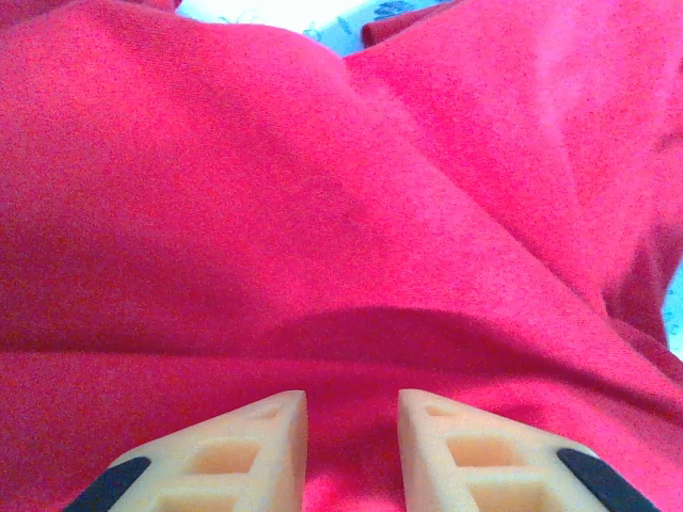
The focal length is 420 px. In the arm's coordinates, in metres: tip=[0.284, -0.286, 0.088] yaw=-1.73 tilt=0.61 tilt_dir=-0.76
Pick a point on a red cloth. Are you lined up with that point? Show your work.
Red cloth: pixel (477, 149)
Where the gripper would land if lowered straight down: (328, 389)
Offset right in the image ≈ 0.054 m
Offset up in the image ≈ 0.070 m
Image right, in the arm's axes = (cos(yaw), sin(yaw)) = (cos(-1.73), sin(-1.73)) = (-0.159, -0.987)
Image up, in the arm's axes = (-sin(yaw), cos(yaw)) = (0.987, -0.159)
Move = offset right × image right + offset up × image up = 0.054 × (-0.159, -0.987) + 0.070 × (0.987, -0.159) = (0.061, -0.064) m
Goal = tip + move = (0.284, -0.286) + (0.061, -0.064) = (0.345, -0.350) m
Distance to move = √(0.061² + (-0.064)²) = 0.088 m
Lined up (within 0.02 m)? 0.088 ≥ 0.02, so no
